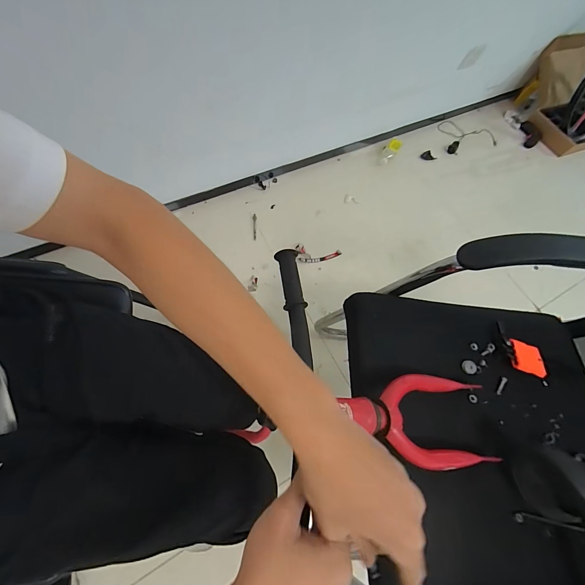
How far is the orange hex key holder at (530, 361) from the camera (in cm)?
52.6
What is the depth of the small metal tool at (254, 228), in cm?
113.3
